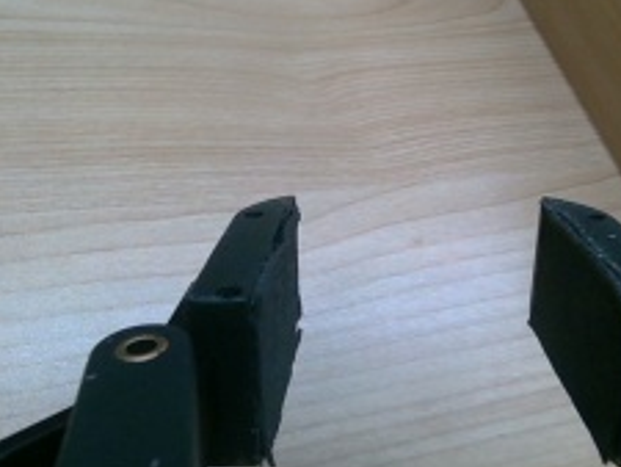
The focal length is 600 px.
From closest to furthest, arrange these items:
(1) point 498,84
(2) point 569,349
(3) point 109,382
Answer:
(3) point 109,382
(2) point 569,349
(1) point 498,84

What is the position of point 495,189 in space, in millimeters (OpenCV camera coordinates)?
(60, -14, 188)

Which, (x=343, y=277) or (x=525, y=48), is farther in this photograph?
(x=525, y=48)

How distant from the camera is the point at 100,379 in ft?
0.22

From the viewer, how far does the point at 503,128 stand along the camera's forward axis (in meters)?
0.20

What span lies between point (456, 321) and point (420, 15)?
131mm

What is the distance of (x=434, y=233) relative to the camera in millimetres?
177

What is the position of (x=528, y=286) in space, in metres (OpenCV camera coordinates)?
(0.064, 0.015, 0.170)

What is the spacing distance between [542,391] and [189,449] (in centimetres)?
12.3

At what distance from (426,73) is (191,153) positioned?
0.297 ft

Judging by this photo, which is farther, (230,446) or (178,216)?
(178,216)

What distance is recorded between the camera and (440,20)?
9.09 inches

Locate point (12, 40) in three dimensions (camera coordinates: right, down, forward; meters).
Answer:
(-0.097, -0.064, 0.201)

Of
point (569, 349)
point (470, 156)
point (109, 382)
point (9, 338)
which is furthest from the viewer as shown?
point (470, 156)

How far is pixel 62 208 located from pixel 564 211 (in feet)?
0.43

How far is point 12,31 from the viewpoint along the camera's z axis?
203mm

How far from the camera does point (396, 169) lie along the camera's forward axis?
0.618 ft

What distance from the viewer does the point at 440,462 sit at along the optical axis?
0.466ft

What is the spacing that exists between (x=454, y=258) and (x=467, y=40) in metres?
0.10

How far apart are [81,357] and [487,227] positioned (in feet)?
0.39

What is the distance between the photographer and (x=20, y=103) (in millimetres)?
187

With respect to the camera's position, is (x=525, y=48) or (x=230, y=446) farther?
(x=525, y=48)

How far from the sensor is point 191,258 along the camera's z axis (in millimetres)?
164
